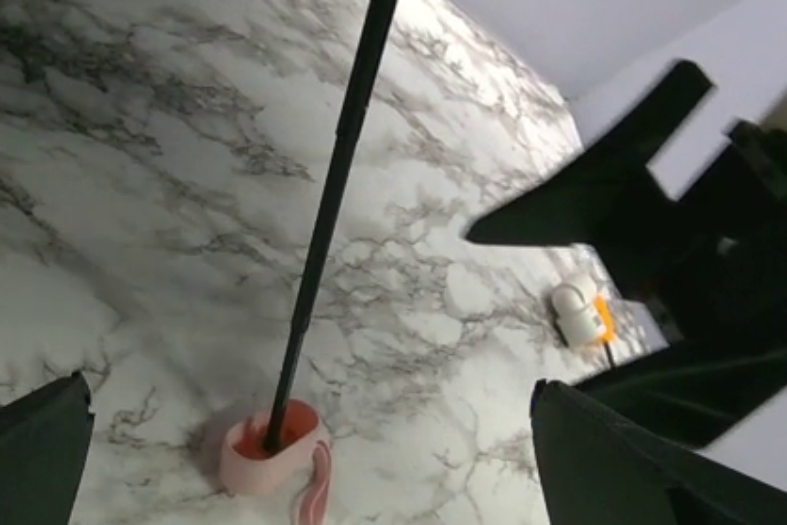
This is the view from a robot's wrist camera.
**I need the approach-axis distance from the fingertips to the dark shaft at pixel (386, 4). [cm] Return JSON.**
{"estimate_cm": 13.6}

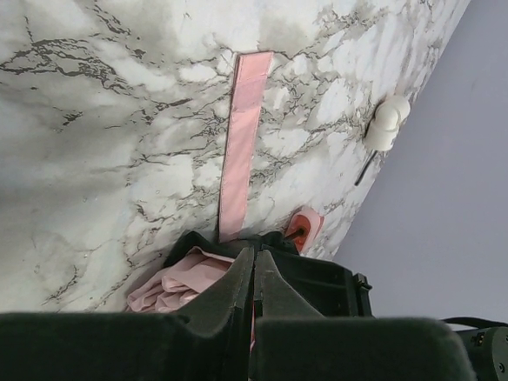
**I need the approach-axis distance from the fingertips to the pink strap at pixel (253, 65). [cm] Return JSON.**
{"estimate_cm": 10.6}

